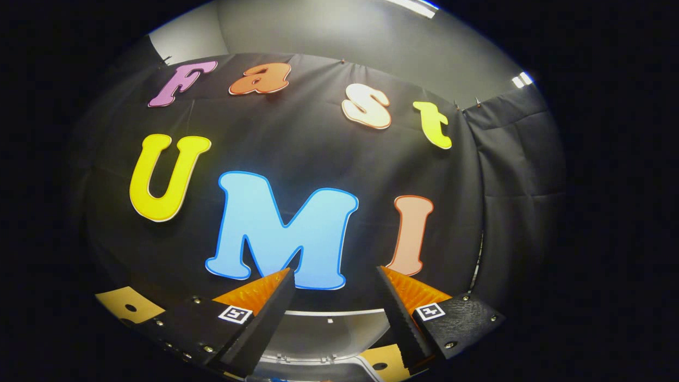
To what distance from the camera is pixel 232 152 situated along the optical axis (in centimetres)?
36.7

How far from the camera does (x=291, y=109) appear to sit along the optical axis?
1.422 ft

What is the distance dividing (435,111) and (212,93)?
877mm

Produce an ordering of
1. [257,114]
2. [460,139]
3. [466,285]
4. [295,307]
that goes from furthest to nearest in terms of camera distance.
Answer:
[460,139] → [466,285] → [257,114] → [295,307]

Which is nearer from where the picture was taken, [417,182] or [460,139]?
[417,182]

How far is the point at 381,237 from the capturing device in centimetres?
43.4

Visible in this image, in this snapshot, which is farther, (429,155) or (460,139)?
(460,139)

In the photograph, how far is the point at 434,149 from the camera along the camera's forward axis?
1.810 feet

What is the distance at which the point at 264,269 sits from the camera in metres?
0.333

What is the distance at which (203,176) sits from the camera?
0.331 meters

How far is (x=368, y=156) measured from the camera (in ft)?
1.533

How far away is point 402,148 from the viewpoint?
1.661 feet

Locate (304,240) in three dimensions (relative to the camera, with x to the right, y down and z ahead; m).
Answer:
(-0.080, 0.127, 0.371)

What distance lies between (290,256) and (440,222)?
1.551 feet

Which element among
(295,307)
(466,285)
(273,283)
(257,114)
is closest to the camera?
(273,283)

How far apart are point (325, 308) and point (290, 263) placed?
0.180m

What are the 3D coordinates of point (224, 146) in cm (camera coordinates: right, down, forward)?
(-29.5, -13.3, 36.2)

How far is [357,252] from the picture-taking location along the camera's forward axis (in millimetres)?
406

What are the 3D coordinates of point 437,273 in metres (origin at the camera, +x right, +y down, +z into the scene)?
(0.341, 0.320, 0.463)

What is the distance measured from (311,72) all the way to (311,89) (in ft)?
0.401

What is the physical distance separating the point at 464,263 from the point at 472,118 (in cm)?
78.8

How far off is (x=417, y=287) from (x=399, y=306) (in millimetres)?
29

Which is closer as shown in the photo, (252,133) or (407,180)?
(252,133)
